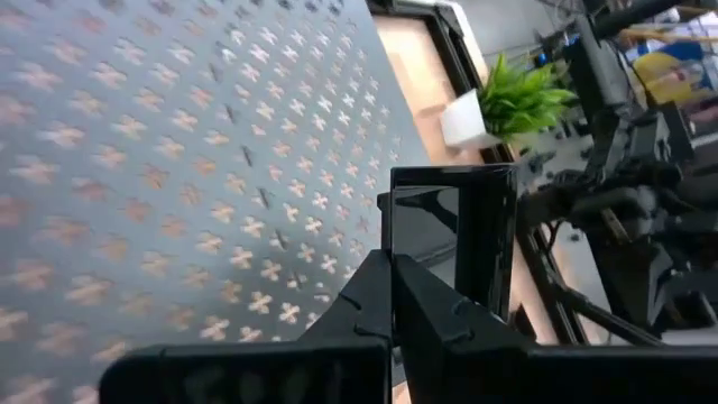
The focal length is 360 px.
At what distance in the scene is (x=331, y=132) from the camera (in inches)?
6.18

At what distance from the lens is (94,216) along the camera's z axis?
0.09 m

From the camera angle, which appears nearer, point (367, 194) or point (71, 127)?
point (71, 127)

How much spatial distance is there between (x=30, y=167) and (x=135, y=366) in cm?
8.0

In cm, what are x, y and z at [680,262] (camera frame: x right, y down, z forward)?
(34.2, 6.0, 38.6)

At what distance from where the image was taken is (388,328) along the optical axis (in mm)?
66

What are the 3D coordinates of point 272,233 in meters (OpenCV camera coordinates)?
(-0.031, 0.010, 0.125)

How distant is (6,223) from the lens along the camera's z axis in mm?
81

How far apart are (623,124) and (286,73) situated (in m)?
0.70

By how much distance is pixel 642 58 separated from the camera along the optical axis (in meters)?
1.05

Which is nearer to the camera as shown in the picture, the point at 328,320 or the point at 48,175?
the point at 328,320

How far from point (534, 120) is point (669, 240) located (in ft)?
0.66

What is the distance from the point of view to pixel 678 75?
1.04 meters

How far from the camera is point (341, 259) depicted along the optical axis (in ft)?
0.47

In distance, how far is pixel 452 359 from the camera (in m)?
0.06

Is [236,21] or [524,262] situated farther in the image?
[524,262]

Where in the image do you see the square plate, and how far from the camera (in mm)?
(458,219), 124 mm

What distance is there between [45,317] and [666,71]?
4.677 ft
